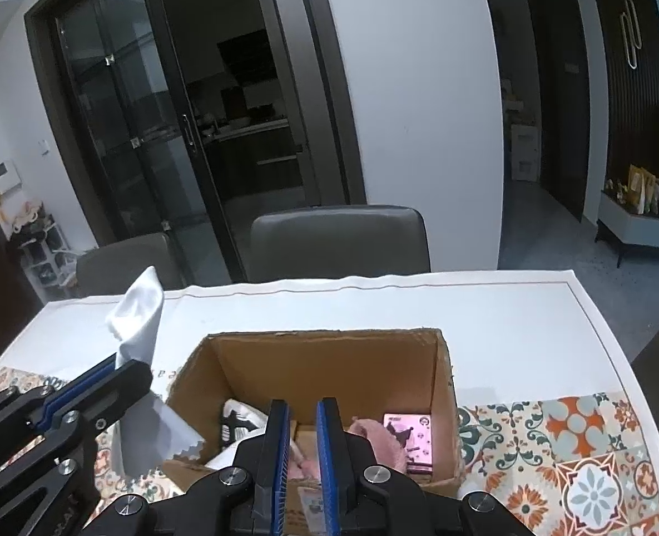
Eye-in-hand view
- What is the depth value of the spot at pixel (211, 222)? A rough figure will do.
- 168 cm
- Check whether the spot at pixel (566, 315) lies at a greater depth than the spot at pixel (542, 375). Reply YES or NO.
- YES
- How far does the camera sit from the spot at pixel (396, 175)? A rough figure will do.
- 134 cm
